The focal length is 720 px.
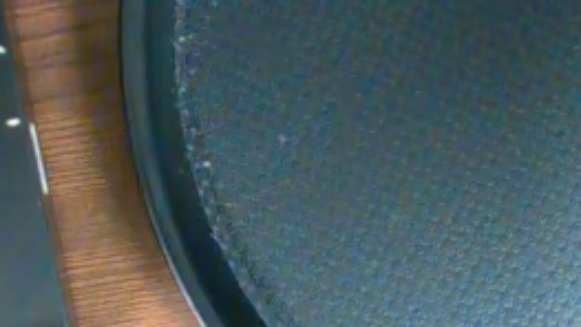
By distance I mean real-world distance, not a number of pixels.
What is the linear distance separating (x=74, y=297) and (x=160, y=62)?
0.088m

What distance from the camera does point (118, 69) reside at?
0.801 ft

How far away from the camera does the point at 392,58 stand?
9.84 inches

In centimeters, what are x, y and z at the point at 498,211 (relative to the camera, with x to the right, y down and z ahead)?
(7.5, 1.7, 25.8)

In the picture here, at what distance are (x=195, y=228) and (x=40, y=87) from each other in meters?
0.071

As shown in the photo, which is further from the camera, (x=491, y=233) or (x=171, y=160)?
(x=491, y=233)

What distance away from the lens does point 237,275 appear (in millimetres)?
250

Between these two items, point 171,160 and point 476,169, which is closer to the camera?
point 171,160

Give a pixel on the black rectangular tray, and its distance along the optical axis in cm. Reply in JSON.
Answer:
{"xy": [1, 62], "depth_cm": 23.7}

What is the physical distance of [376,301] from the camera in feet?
0.841

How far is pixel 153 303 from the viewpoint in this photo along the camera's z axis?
25.2 cm

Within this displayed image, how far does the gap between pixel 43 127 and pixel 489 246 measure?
0.162m

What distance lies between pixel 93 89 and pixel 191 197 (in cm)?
4.9

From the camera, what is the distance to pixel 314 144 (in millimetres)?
250

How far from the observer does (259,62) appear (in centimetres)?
24.5

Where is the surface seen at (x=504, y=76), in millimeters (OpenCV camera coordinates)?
(75, -30, 254)

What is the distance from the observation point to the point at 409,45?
0.250 meters
